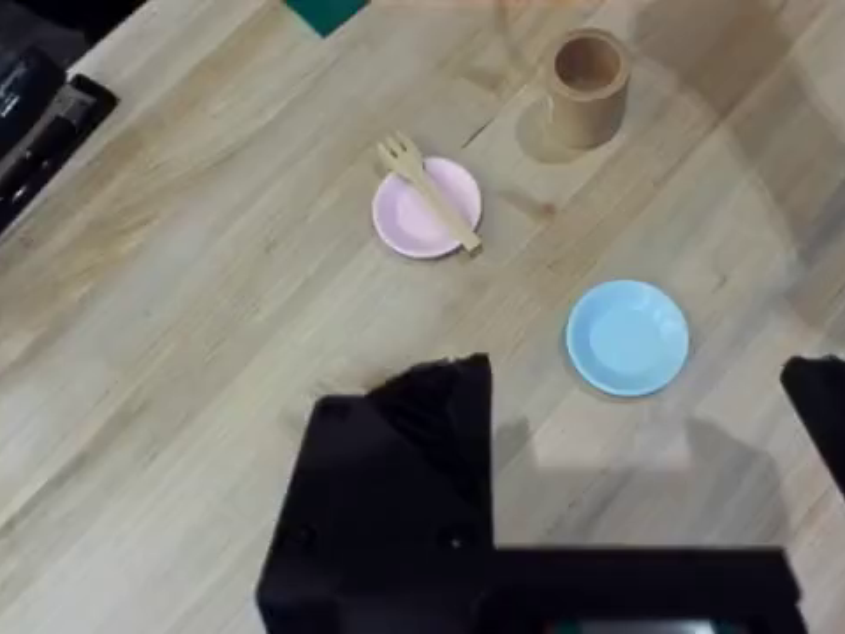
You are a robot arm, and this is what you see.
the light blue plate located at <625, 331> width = 0.08 meters
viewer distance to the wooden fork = 0.47 meters
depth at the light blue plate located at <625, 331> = 0.43 meters
